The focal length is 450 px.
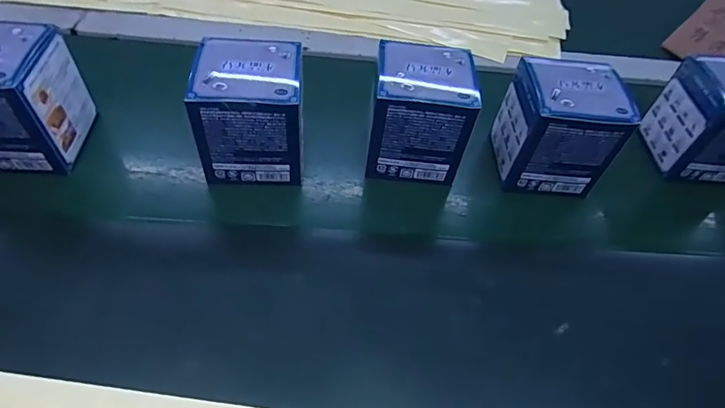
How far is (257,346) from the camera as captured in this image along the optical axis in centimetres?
30.3

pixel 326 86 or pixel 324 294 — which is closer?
pixel 324 294

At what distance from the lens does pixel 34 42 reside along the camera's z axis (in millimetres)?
338

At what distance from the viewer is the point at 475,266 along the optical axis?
371mm

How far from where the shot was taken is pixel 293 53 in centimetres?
36.0

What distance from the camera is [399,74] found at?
355mm

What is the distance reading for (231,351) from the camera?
0.299m

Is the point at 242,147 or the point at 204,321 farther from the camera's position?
the point at 242,147

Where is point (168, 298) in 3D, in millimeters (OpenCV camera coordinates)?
(-140, 68, 324)

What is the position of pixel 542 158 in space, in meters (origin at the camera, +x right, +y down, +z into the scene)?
(0.153, -0.039, 0.381)

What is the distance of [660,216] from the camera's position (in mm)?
453

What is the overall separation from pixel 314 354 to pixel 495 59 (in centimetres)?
39.7

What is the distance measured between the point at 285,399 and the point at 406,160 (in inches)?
8.27

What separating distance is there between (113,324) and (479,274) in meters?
0.271

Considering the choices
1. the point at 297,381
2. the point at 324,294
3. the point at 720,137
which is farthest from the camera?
the point at 720,137

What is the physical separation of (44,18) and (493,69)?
50.9 centimetres

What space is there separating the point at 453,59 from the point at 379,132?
88 mm

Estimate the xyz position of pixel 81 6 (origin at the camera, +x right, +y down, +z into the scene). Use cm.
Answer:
(-33.0, -23.2, 52.8)

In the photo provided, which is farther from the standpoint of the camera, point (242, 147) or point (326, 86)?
point (326, 86)

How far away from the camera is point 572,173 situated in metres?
0.393

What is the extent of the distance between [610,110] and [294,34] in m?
0.351

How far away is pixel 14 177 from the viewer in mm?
373

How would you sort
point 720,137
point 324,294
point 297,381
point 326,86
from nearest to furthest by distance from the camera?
point 297,381 → point 324,294 → point 720,137 → point 326,86
